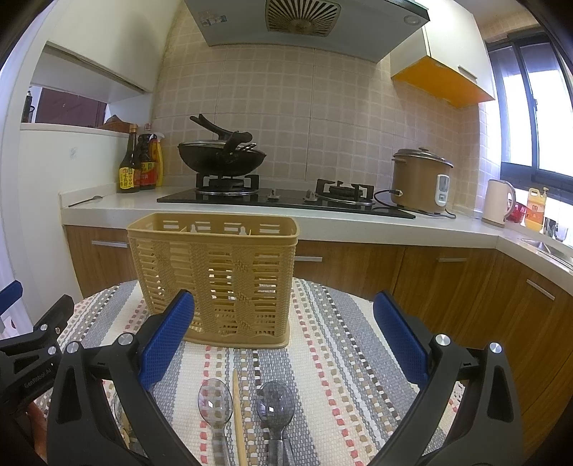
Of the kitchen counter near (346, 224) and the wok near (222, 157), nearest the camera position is the kitchen counter.
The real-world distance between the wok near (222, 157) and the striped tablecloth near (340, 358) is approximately 57.4 cm.
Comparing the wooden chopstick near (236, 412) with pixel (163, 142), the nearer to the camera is the wooden chopstick near (236, 412).
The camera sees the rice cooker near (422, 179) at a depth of 71.2 cm.
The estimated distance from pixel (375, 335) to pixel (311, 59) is 115.6 cm.
